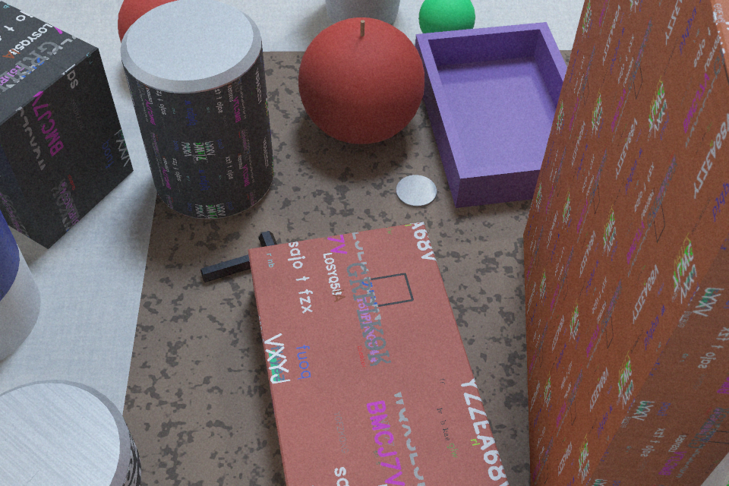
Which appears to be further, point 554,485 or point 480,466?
point 480,466

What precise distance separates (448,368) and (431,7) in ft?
0.930

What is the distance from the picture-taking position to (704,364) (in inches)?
9.44

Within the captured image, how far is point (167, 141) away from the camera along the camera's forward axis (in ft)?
1.545

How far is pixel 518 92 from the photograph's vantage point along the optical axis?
593mm

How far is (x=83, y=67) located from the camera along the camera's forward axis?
1.530 feet

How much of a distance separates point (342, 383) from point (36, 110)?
212 millimetres

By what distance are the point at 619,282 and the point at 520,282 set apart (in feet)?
0.701

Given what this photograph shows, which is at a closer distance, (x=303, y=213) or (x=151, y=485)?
(x=151, y=485)

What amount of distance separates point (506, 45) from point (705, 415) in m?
0.389

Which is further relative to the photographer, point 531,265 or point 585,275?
point 531,265

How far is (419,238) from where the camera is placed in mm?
470

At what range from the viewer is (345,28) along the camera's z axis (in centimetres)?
52.4

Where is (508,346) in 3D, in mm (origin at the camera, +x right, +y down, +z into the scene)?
(78, 56, 474)

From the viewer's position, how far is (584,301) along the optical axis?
338 mm

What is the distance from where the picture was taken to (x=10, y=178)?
464 mm

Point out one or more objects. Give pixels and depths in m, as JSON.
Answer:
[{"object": "coin", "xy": [416, 190], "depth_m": 0.539}, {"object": "tray", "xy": [491, 107], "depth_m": 0.583}]

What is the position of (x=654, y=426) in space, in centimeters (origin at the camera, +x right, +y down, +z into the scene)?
(9.0, 5.7, 27.1)
